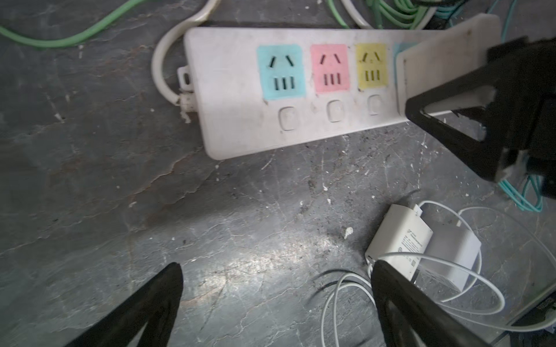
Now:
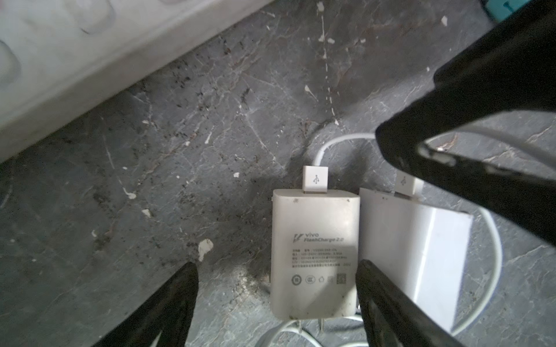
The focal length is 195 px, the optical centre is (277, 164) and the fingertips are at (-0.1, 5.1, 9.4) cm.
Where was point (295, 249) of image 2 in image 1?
[406, 236]
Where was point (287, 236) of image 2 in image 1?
[406, 228]
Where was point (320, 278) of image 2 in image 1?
[407, 256]
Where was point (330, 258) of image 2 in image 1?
[414, 250]
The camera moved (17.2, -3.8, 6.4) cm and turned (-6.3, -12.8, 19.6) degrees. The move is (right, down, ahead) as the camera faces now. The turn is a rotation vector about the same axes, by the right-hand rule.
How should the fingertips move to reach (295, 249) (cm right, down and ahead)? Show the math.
In image 1: (406, 236)
Lens distortion: small
Without the rotation = (406, 236) rotated by (6.3, 12.8, -19.6) degrees = (494, 162)
Shift in x = 494 - 295 = 199 px
Pixels from centre = 494 - 277 = 217 px
Depth = (focal length × move right - pixels from centre × move ahead) / shift = (195 × 17.2 - 217 × 6.4) / 199 = (3354 - 1388.8) / 199 = 1965.2 / 199 = 9.9 cm
Right of the camera ≈ 0.9 cm
Down from the camera ≈ 4.1 cm
From the fingertips = (right, down, depth) - fingertips = (0.9, 4.1, 9.9) - (-0.1, 5.1, 9.4) = (1.0, -1.0, 0.5) cm
Would closing now pinch that exact spot? maybe
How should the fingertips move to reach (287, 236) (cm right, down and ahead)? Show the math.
In image 1: (406, 228)
Lens distortion: small
Without the rotation = (406, 228) rotated by (6.3, 12.8, -19.6) degrees = (491, 153)
Shift in x = 491 - 287 = 204 px
Pixels from centre = 491 - 277 = 214 px
Depth = (focal length × move right - pixels from centre × move ahead) / shift = (195 × 17.2 - 214 × 6.4) / 204 = (3354 - 1369.6) / 204 = 1984.4 / 204 = 9.7 cm
Right of the camera ≈ 0.5 cm
Down from the camera ≈ 3.3 cm
From the fingertips = (right, down, depth) - fingertips = (0.5, 3.3, 9.7) - (-0.1, 5.1, 9.4) = (0.6, -1.8, 0.3) cm
Would closing now pinch that exact spot? maybe
